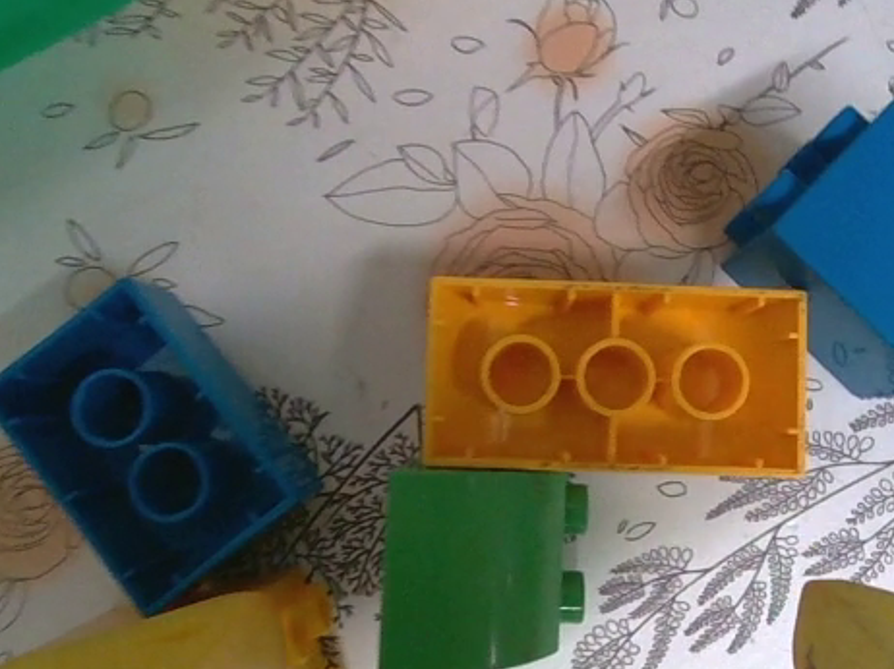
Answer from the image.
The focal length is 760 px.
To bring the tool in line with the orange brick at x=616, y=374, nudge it right.
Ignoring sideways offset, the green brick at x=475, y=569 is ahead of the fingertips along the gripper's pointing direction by 0.8 inches.
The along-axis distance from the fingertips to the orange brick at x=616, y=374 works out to 1.8 inches.
